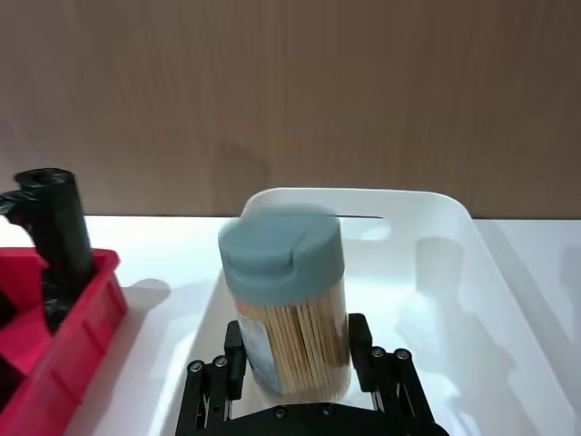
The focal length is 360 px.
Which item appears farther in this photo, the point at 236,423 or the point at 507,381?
the point at 507,381

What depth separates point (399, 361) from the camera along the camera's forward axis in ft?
0.44

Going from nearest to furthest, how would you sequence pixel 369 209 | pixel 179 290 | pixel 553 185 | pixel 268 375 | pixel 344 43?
pixel 268 375, pixel 369 209, pixel 344 43, pixel 179 290, pixel 553 185

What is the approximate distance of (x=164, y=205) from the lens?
0.52 metres

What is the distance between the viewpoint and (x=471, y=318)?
0.921 ft

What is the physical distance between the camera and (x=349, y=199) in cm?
34.5

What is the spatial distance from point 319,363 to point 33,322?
1.217 ft

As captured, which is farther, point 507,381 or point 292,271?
point 507,381

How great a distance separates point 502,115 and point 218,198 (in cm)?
37.0

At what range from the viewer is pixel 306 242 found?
0.12 meters

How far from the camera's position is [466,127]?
0.42m

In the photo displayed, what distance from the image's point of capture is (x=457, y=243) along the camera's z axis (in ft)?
1.03

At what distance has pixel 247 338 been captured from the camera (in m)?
0.14

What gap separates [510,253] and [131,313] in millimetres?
448

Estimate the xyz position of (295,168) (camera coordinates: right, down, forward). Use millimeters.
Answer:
(9, -65, 469)

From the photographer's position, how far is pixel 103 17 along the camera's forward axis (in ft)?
1.25

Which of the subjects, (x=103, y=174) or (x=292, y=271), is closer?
(x=292, y=271)

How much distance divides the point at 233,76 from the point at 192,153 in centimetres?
11.6

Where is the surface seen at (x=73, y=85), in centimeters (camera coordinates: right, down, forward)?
(-26.0, -16.0, 42.7)

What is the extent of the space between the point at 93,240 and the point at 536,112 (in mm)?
581

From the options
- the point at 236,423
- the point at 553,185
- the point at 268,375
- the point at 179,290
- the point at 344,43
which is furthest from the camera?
the point at 553,185

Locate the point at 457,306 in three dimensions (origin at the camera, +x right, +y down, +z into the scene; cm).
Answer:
(14.7, 7.7, 31.0)

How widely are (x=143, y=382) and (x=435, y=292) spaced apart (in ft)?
0.95
